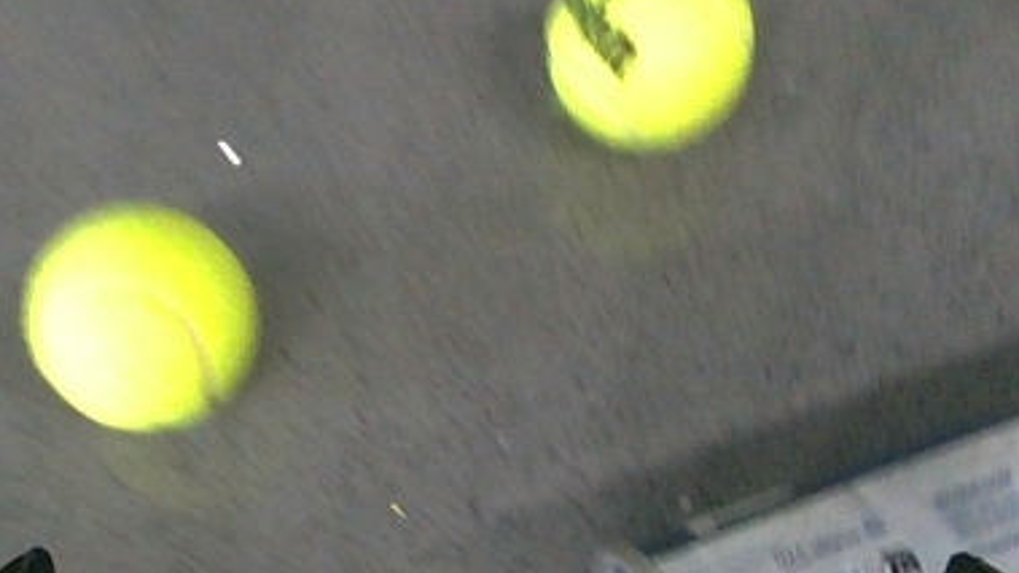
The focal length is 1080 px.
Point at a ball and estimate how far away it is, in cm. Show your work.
Pixel: (138, 302)
Edge pixels: (22, 318), (256, 318)
Apparent span = 256 - 22 = 234 px
True span ≈ 6.9 cm
Distance from the camera = focal length * true span / apparent span = 1080 * 6.9 / 234 = 31.8 cm
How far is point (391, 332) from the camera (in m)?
0.364
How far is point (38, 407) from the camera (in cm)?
36.0
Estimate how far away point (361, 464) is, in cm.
33.9
